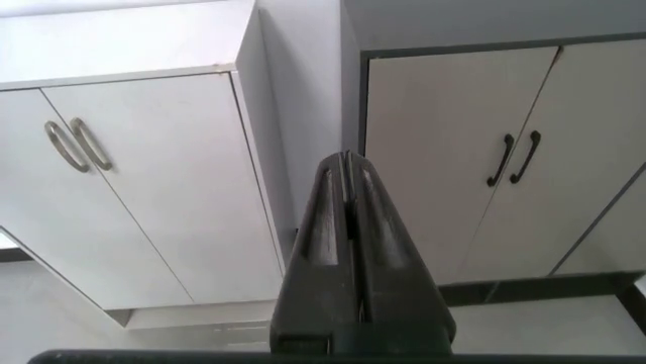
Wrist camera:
Give me the depth of the surface at [518, 290].

From where the picture was taken, the surface at [518, 290] is about 1042 mm away.

So how far away from us is the surface at [409, 207] in this picture?

From the viewpoint of this photo, the surface at [409, 207] is 728 mm away.

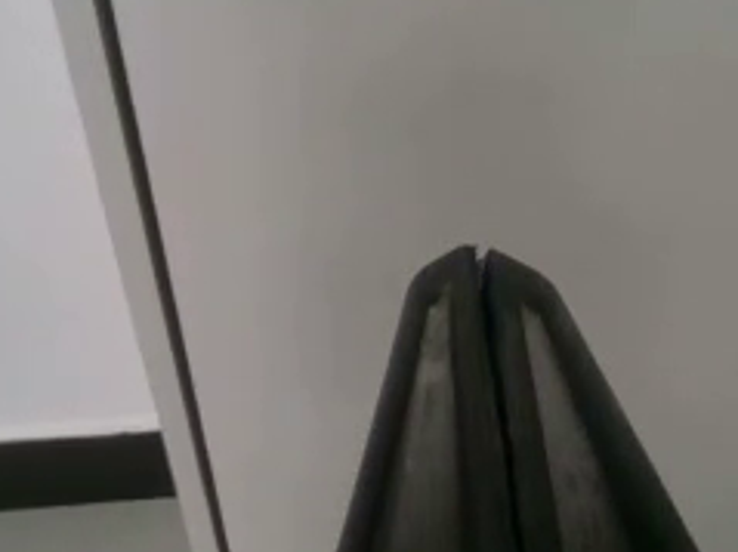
Give me the depth of the surface at [223, 195].

From where the picture was taken, the surface at [223, 195] is about 238 mm away.

So how far away from us is the surface at [566, 124] in this picture?

From the viewpoint of this photo, the surface at [566, 124] is 239 mm away.

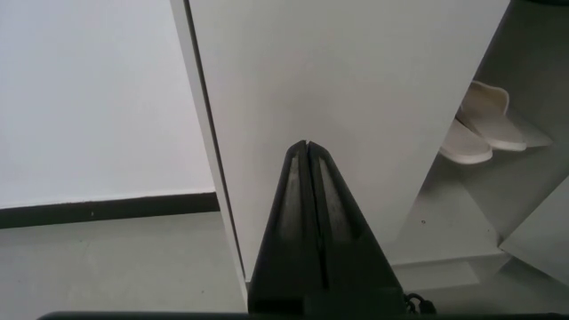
Give me the depth of the white slippers at [484, 124].

From where the picture was taken, the white slippers at [484, 124] is about 419 mm away.

So how far away from us is the surface at [225, 192] in this picture?

From the viewpoint of this photo, the surface at [225, 192] is 295 mm away.

